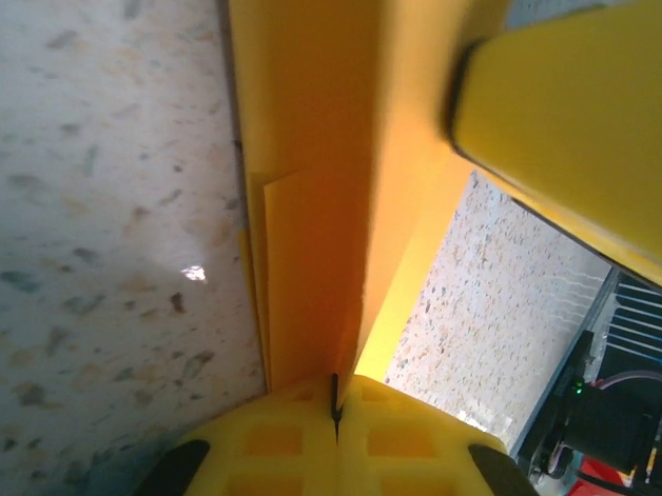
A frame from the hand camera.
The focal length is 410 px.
1. Which object lies further away from the lens, the layered sheet at (x=315, y=226) or point (x=97, y=116)?
The layered sheet at (x=315, y=226).
2. distance camera point (x=327, y=174)
Give it in meters.
0.064m.
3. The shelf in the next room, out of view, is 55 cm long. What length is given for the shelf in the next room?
55 cm
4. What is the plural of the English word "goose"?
Geese
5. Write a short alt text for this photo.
Close-up of yellow gripper fingers at a folded orange sheet.
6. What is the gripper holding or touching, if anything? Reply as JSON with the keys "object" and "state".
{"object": "folded orange-yellow sheet", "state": "appears to be held between the fingertips"}
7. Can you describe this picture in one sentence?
Yellow gripper fingers meet at a folded orange-yellow sheet over a pale speckled surface, with a rounded yellow object at the upper right and dark equipment at the lower right.
8. what is distance between point (x=460, y=198) and point (x=308, y=224)
Give it in meters.
0.072m.
9. So how far is point (x=97, y=116) from the layered sheet at (x=315, y=226) (meters)?
0.035m.
